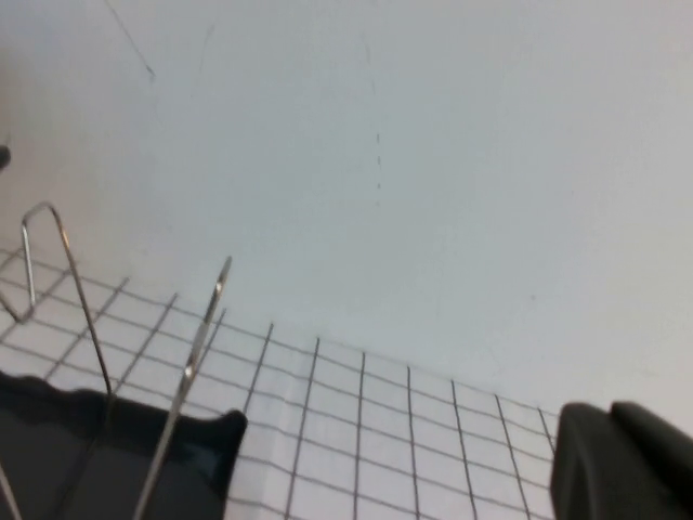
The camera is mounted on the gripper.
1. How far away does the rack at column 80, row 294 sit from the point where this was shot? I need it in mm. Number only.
589
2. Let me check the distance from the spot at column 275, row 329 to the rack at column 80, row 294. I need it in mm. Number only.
181
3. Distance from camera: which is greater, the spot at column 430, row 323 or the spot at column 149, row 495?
spot at column 430, row 323
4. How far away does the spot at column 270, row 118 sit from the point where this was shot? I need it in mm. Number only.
572
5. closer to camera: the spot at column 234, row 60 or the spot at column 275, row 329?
spot at column 234, row 60
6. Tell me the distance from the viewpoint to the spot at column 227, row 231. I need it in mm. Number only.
621
